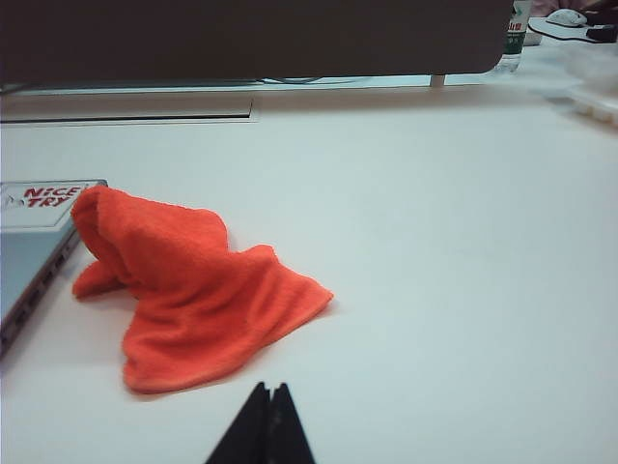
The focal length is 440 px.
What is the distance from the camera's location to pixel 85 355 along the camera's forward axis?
0.27 meters

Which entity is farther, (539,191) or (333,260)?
(539,191)

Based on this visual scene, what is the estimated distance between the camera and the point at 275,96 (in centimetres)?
72.2

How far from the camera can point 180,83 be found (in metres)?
0.76

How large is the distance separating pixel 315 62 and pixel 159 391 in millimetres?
615

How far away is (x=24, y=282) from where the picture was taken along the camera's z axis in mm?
299

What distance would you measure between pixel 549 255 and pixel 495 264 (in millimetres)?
48

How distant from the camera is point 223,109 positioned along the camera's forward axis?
2.184 feet

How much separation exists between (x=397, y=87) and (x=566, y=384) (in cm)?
61.0

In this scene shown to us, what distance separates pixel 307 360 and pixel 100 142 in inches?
17.31

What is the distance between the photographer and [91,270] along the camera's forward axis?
322 millimetres

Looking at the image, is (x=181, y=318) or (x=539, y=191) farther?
(x=539, y=191)

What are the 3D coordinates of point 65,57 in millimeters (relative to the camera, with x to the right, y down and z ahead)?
(-399, -277, 705)

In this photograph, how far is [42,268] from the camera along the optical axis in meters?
0.32

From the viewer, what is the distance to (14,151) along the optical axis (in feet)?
1.76

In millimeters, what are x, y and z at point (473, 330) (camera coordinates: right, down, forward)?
(104, 65, 288)

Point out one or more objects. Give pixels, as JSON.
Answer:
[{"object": "water bottle", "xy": [514, 38]}]

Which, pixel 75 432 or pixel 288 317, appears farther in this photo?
pixel 288 317
